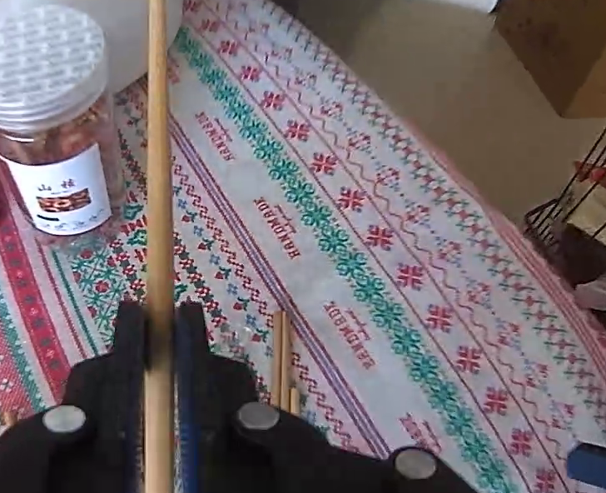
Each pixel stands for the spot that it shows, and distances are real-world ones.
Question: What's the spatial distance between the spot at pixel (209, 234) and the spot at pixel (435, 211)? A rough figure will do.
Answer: 15 centimeters.

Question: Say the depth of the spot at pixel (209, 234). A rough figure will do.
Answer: 29 centimeters.

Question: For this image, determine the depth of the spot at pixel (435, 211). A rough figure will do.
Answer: 32 centimeters.

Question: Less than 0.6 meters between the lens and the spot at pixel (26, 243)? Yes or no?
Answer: Yes.

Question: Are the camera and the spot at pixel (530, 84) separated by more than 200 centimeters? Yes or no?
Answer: No.

